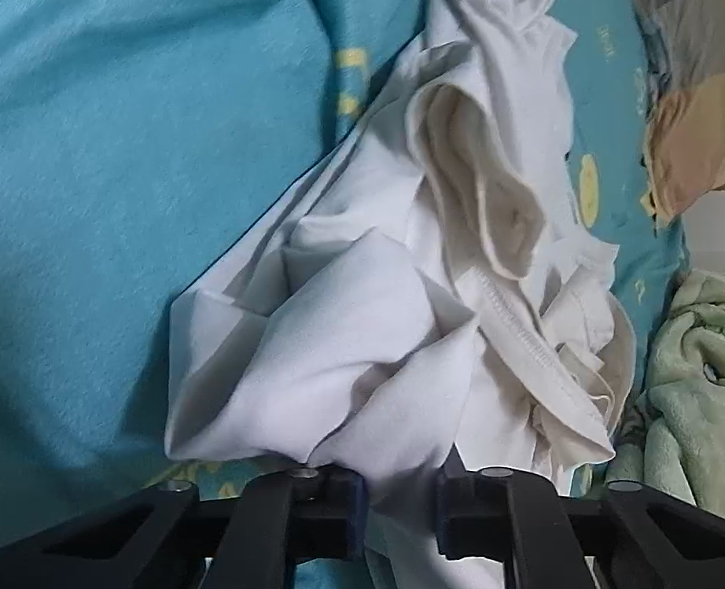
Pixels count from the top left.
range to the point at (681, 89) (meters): 0.847
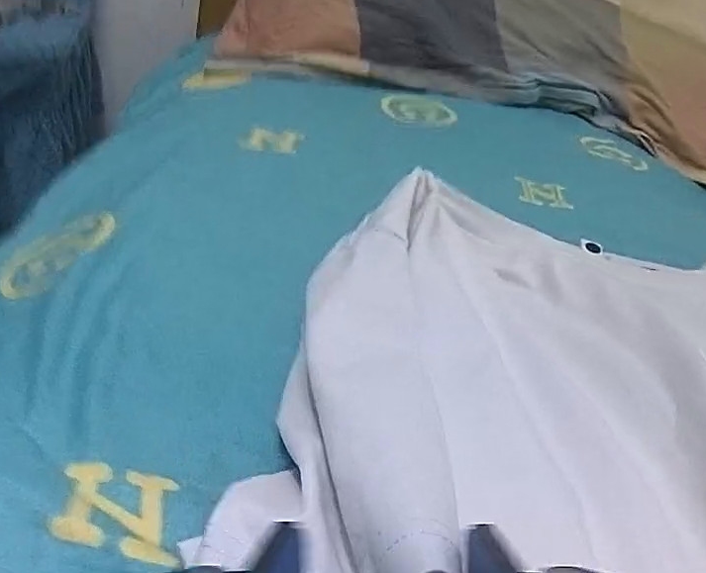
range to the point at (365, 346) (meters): 0.239
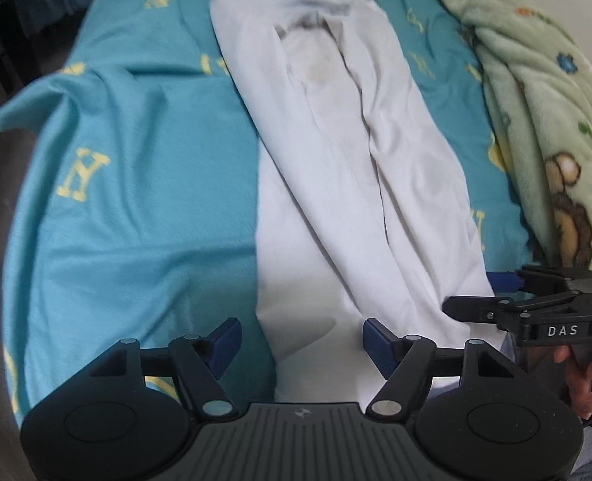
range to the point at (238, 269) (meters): 0.194
